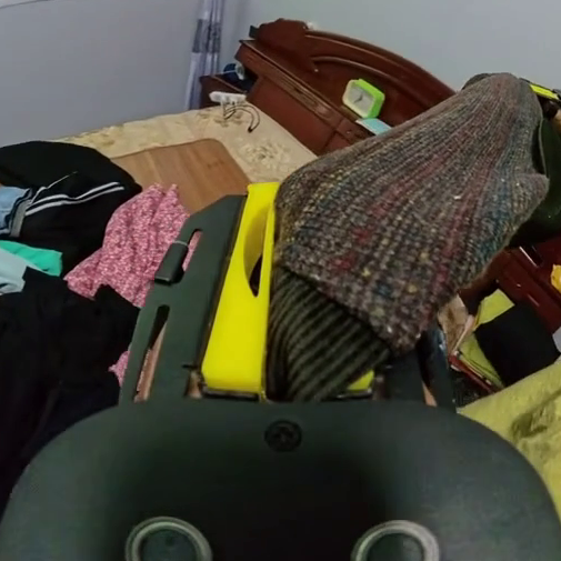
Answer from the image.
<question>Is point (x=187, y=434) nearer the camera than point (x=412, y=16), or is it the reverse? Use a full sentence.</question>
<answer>Of point (x=187, y=434) and point (x=412, y=16), the shallower in depth is point (x=187, y=434).</answer>
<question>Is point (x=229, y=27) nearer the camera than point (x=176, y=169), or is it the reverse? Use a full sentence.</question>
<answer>Of point (x=229, y=27) and point (x=176, y=169), the shallower in depth is point (x=176, y=169).</answer>
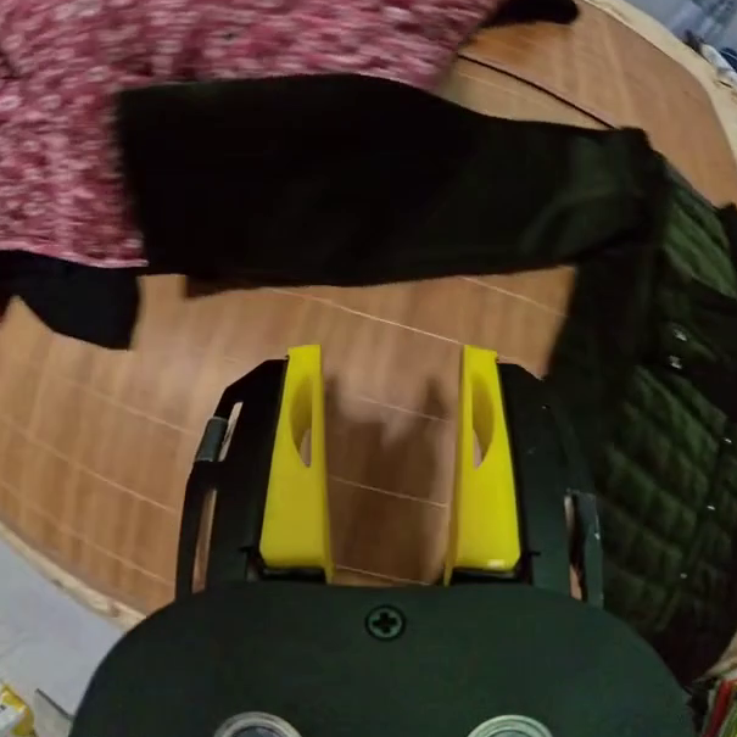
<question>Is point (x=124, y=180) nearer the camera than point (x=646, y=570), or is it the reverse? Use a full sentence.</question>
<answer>Of point (x=124, y=180) and point (x=646, y=570), the shallower in depth is point (x=124, y=180).</answer>
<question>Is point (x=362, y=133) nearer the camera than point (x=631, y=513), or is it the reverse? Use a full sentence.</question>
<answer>Of point (x=362, y=133) and point (x=631, y=513), the shallower in depth is point (x=362, y=133).</answer>
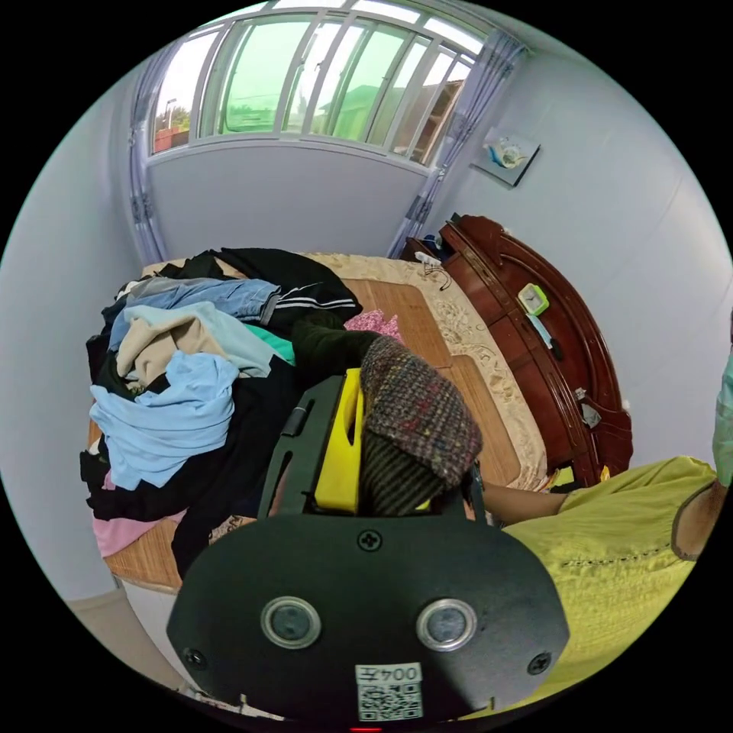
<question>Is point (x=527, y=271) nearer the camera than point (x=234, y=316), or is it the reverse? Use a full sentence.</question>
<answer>Of point (x=527, y=271) and point (x=234, y=316), the shallower in depth is point (x=234, y=316).</answer>
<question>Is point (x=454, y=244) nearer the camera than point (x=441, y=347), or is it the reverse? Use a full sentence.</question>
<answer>Of point (x=454, y=244) and point (x=441, y=347), the shallower in depth is point (x=441, y=347).</answer>
